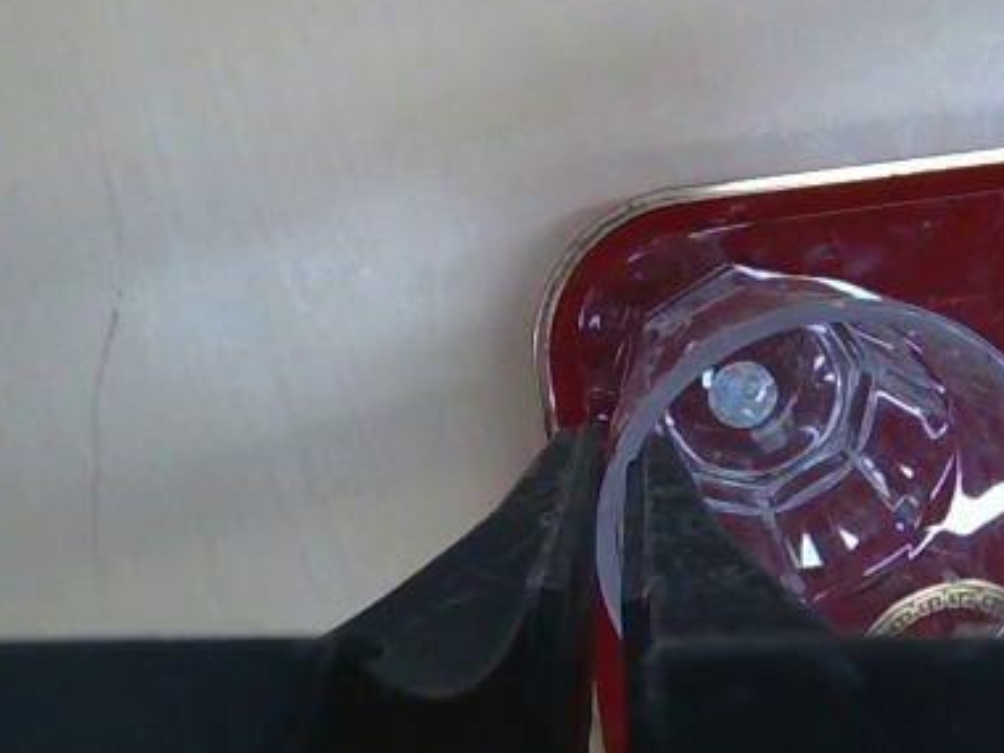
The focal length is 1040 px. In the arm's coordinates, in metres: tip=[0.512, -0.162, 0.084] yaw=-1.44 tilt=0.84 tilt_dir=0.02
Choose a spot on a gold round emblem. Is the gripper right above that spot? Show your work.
Gold round emblem: at (976, 598)
Going straight down, the gripper lands at: (596, 408)
Gap right in the picture ≈ 0.077 m
Gap up in the picture ≈ -0.041 m
Picture right, in the arm's axes = (cos(yaw), sin(yaw)) = (cos(-1.44), sin(-1.44)) = (0.130, -0.991)
Picture up, in the arm's axes = (-sin(yaw), cos(yaw)) = (0.991, 0.130)
Move = gap right × picture right + gap up × picture up = 0.077 × (0.130, -0.991) + (-0.041) × (0.991, 0.130) = (-0.031, -0.082) m
New position = tip + move = (0.512, -0.162) + (-0.031, -0.082) = (0.481, -0.244) m
Length of the move = √((-0.031)² + (-0.082)²) = 0.088 m
Lined up (within 0.02 m)? 0.088 ≥ 0.02, so no
